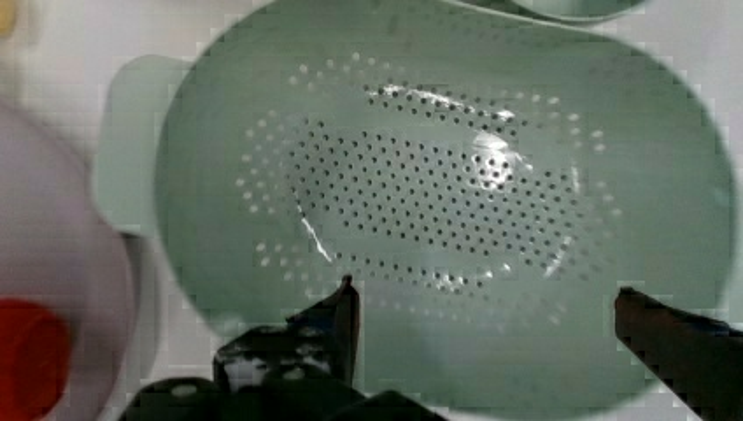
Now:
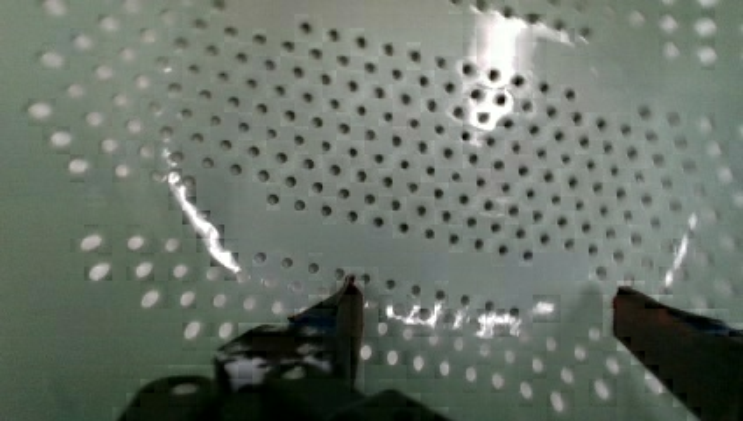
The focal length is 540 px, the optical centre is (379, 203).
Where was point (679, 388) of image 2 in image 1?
on the gripper
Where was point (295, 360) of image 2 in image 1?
on the gripper
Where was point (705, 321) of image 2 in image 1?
on the gripper
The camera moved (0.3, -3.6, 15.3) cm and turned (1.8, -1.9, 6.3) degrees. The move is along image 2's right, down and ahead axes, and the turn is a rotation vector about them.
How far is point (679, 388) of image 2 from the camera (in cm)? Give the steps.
In image 1: it moves with the camera, so can't triangulate
Depth ≈ 13.7 cm
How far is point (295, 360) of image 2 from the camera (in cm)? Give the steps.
In image 1: it moves with the camera, so can't triangulate
Depth ≈ 10.7 cm
